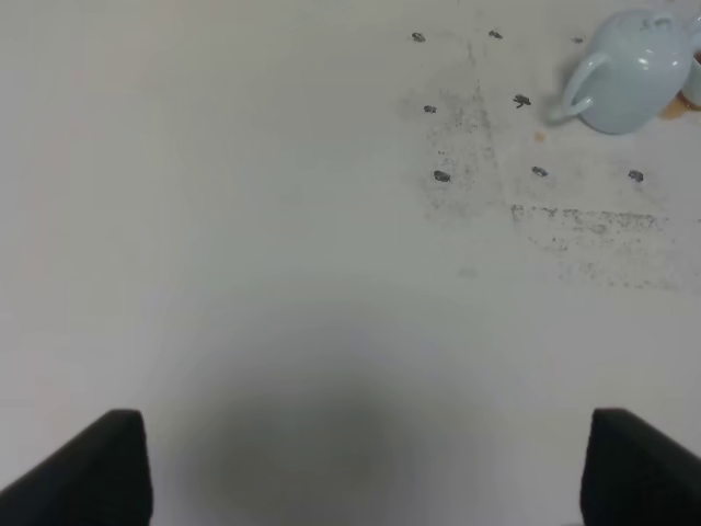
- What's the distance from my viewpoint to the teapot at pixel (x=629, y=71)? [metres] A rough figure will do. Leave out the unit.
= 0.43
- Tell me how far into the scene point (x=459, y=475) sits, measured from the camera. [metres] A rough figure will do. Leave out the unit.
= 0.33
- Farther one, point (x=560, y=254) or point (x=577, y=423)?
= point (x=560, y=254)
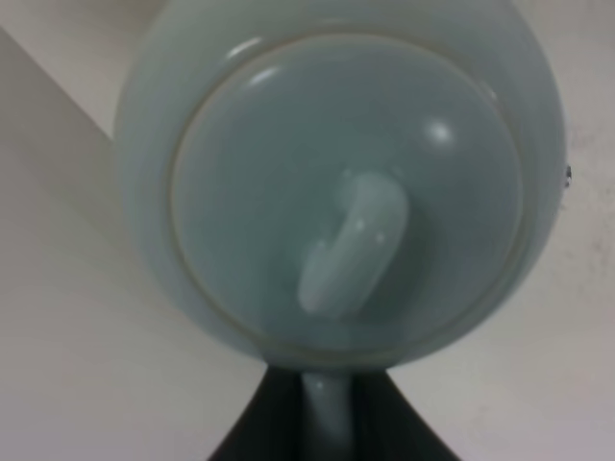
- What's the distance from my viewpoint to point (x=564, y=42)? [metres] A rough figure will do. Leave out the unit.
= 0.18
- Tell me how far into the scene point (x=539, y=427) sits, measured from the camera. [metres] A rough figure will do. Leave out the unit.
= 0.34
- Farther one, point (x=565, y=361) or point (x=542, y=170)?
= point (x=565, y=361)
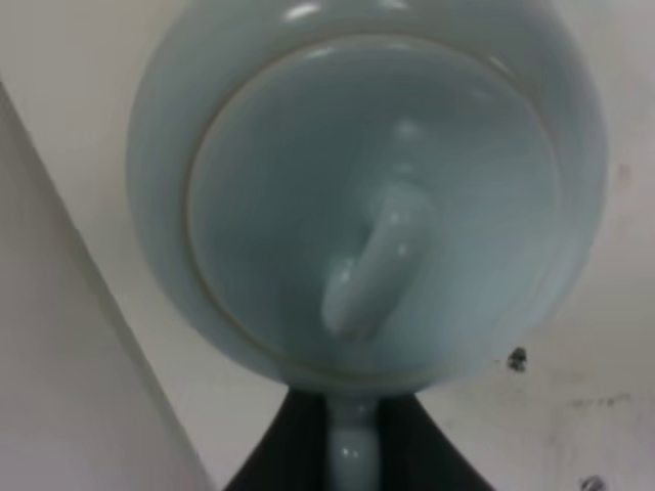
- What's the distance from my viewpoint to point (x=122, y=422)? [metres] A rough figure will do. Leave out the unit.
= 0.35
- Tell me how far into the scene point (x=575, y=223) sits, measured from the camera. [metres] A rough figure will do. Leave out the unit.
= 0.23
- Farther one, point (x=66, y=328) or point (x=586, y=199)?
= point (x=66, y=328)
